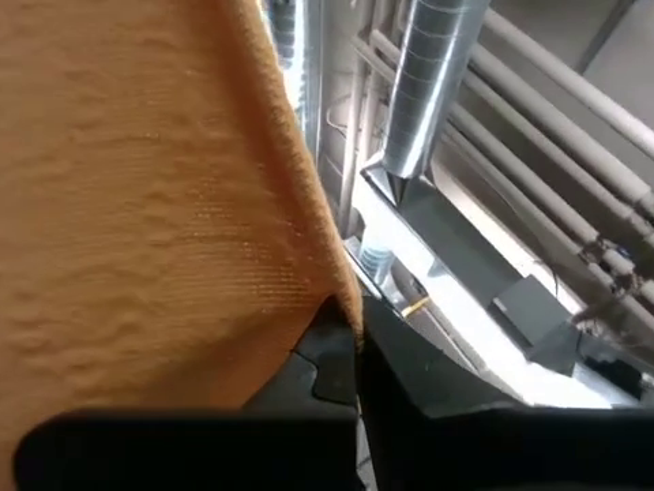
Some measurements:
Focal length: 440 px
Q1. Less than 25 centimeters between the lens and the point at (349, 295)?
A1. Yes.

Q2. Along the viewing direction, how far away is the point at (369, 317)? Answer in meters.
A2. It's about 0.091 meters away.

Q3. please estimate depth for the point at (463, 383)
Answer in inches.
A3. About 2.5 inches.

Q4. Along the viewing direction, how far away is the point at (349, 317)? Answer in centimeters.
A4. I'd estimate 9.0 centimeters.

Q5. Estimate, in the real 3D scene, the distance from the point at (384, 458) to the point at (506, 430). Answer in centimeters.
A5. 4.0 centimeters or so.

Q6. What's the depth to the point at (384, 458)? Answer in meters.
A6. It's about 0.074 meters away.

